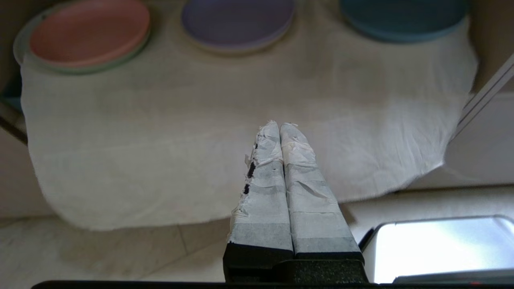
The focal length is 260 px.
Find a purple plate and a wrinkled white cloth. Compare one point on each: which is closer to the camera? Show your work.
Purple plate: pixel (229, 24), depth ≈ 43.7 cm
Wrinkled white cloth: pixel (141, 127), depth ≈ 38.7 cm
Compare the depths: 38.7 < 43.7
Closer: wrinkled white cloth
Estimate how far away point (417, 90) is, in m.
0.41
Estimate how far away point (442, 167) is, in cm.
59.4
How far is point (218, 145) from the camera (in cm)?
39.7
